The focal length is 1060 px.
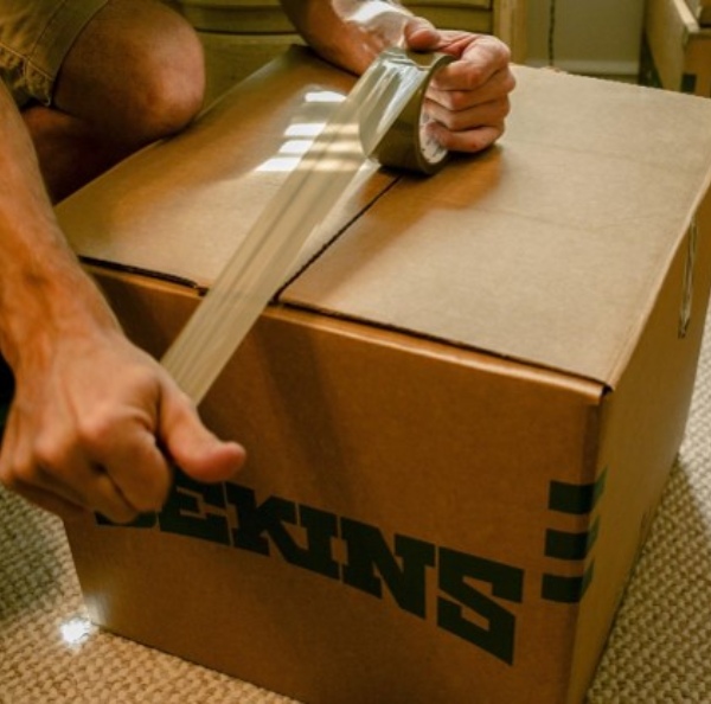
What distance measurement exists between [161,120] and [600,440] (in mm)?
542

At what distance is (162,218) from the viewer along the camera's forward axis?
83 cm

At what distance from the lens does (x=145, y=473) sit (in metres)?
0.62

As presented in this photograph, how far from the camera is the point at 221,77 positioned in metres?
1.70

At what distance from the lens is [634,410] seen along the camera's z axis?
2.57 ft

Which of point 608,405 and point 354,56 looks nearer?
point 608,405

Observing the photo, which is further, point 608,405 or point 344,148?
point 344,148

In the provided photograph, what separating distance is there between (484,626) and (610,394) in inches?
9.1

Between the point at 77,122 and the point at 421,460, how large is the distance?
0.60m

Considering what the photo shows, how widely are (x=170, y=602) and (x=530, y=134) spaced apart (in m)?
0.53

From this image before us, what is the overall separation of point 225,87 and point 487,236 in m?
1.03

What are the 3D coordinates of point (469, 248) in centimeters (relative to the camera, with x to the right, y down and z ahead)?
(8, -8, 78)

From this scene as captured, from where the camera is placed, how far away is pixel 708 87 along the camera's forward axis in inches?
61.2

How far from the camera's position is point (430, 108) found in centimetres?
93

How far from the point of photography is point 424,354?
0.69 meters

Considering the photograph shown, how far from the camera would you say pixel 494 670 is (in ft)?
2.67

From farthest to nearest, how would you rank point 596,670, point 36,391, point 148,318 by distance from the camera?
point 596,670, point 148,318, point 36,391

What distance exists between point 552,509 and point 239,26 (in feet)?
3.82

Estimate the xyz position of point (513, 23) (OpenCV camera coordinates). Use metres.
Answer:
(0.24, -0.50, 1.62)

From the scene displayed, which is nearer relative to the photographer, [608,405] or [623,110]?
[608,405]

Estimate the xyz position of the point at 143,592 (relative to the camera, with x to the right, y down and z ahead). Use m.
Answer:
(-0.19, 0.22, 0.97)

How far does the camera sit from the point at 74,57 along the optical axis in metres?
1.06

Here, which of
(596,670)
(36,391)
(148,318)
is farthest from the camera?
(596,670)
